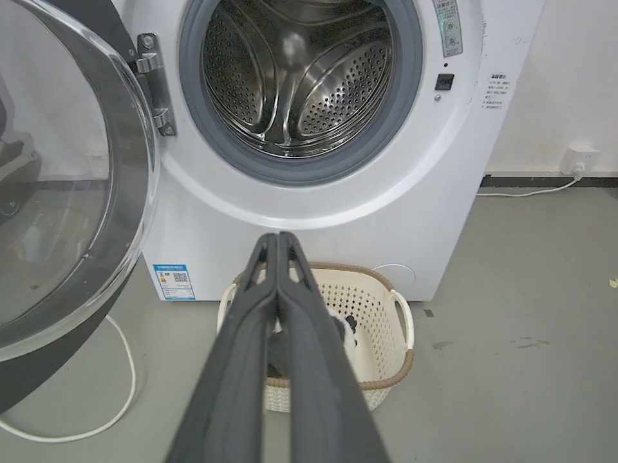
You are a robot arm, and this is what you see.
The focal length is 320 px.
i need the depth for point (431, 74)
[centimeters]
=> I'd say 44.8 centimeters.
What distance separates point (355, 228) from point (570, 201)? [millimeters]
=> approx 986 millimeters
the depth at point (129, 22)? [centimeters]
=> Depth: 38.2 centimeters.
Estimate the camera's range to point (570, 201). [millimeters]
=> 1124 millimeters or so.
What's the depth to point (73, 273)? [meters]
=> That's 0.308 meters.
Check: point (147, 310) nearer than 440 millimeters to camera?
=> No
